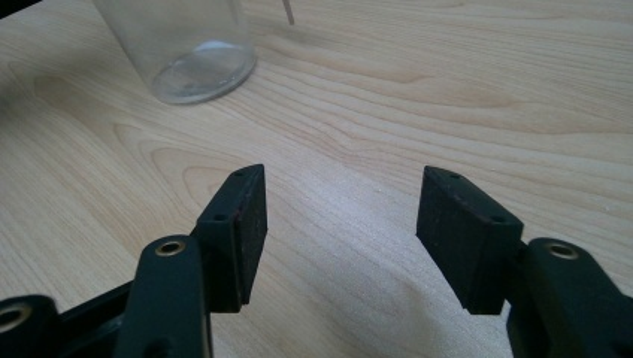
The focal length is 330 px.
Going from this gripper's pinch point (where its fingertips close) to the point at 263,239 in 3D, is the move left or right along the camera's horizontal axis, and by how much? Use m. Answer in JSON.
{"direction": "left", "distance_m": 0.025}

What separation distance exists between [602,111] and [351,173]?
127 mm

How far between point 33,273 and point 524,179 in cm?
22.0

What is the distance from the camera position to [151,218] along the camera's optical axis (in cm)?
15.4

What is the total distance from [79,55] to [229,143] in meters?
0.209

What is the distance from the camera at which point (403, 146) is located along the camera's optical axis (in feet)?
0.526

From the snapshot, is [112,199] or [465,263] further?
[112,199]

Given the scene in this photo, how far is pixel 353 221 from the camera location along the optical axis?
0.137 metres

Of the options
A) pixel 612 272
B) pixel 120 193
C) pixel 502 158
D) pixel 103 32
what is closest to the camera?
pixel 612 272

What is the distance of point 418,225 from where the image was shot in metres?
0.111

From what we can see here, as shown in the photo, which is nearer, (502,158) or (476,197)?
(476,197)

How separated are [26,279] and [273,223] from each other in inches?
4.42

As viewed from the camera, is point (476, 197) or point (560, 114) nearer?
point (476, 197)

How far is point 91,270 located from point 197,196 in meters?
0.054

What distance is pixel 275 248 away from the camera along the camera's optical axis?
13.4 centimetres

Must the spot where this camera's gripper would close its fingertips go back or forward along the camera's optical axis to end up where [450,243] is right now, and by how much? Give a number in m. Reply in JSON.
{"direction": "back", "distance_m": 0.029}

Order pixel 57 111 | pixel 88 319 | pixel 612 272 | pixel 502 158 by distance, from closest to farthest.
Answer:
pixel 88 319 < pixel 612 272 < pixel 502 158 < pixel 57 111

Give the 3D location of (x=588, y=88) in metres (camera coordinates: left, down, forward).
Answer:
(-0.142, -0.047, 0.168)

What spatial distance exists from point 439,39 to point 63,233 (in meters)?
0.245

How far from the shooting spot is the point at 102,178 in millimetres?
177

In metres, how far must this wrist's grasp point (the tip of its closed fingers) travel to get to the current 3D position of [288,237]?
0.037

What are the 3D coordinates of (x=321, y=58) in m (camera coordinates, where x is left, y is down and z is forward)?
(-0.004, -0.082, 0.221)

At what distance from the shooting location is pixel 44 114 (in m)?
0.229

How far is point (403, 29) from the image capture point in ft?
0.759

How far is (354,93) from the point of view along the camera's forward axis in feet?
0.633

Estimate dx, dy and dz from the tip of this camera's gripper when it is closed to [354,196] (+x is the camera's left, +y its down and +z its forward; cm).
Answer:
(-0.8, 0.1, 3.3)

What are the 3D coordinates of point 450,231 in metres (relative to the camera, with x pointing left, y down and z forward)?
(-0.034, 0.014, 0.083)
